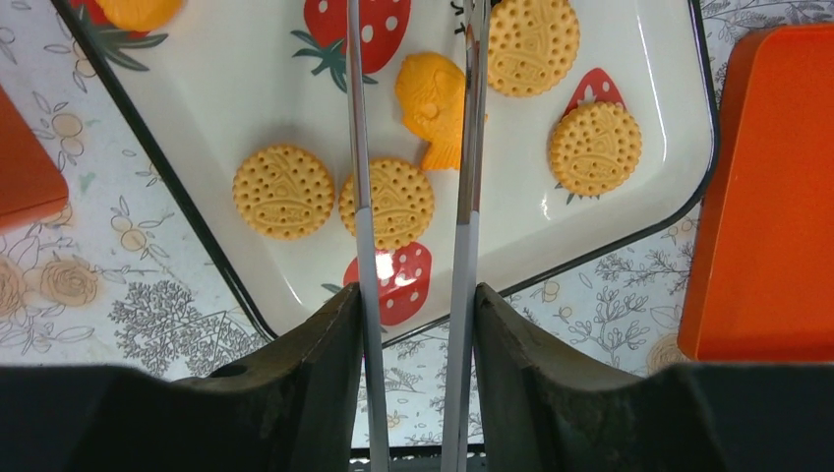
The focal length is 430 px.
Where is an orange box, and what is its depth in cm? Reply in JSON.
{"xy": [759, 295], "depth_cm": 27.5}
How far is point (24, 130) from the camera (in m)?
0.20
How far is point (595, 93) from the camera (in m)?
0.22
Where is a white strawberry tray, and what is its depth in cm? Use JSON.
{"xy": [235, 92], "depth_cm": 20.2}
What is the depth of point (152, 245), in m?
0.22
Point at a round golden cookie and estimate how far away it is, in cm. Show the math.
Position in the image: (282, 191)
Edges: (237, 208), (330, 177)
Size in pixels = sqrt((330 - 237)**2 + (208 - 177)**2) = 98 px
Real size ~ 4.8 cm
Depth = focal length * real size / size in pixels = 430 * 4.8 / 98 = 21.1 cm
